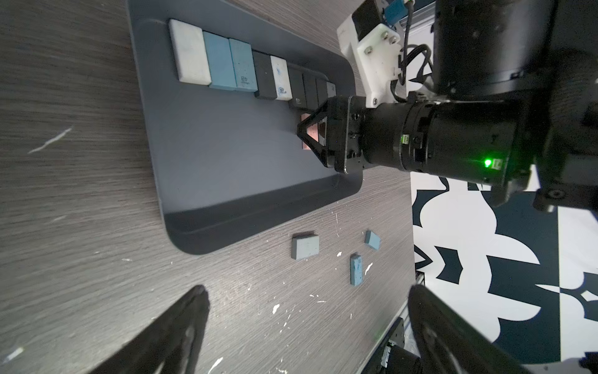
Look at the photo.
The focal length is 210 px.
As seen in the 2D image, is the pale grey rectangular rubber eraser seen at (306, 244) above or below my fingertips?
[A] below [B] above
B

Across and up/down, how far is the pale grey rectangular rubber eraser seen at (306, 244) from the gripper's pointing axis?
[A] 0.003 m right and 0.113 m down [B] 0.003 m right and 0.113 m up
A

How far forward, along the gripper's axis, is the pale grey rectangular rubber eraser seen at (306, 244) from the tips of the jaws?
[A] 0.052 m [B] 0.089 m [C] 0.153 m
C

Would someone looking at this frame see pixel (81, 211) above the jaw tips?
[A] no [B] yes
B

